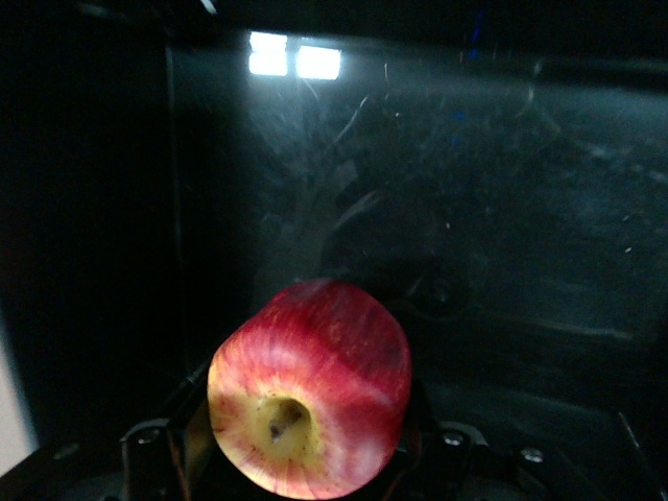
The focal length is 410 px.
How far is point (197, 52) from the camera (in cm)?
19.0
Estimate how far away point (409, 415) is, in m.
0.134
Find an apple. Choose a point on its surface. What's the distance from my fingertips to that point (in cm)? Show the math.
Where the fingertips would meet: at (311, 407), depth ≈ 16.4 cm
Apple: at (309, 386), depth ≈ 11.4 cm
Ahead = object depth - fingertip depth = 11.4 - 16.4 = -5.0 cm
Right of the fingertips ≈ 0.3 cm
Down from the fingertips ≈ -2.5 cm
Total distance = √(ahead² + right² + down²) = √((-5.0)² + 0.3² + (-2.5)²) = 5.6 cm
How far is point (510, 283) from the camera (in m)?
0.187
